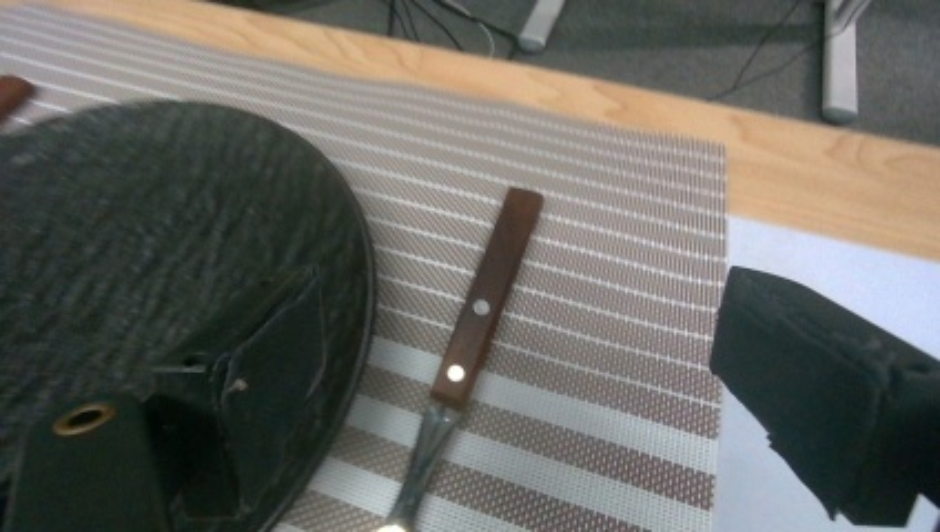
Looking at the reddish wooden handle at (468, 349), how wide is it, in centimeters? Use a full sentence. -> A gripper closing on the reddish wooden handle at (468, 349) needs an opening of about 1.4 centimetres.
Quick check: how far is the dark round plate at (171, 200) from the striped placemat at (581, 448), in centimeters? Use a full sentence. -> Measured point to point, the dark round plate at (171, 200) and the striped placemat at (581, 448) are 18.9 centimetres apart.
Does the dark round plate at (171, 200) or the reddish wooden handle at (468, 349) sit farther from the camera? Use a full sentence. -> Given the dark round plate at (171, 200) and the reddish wooden handle at (468, 349), the farther one from the lens is the dark round plate.
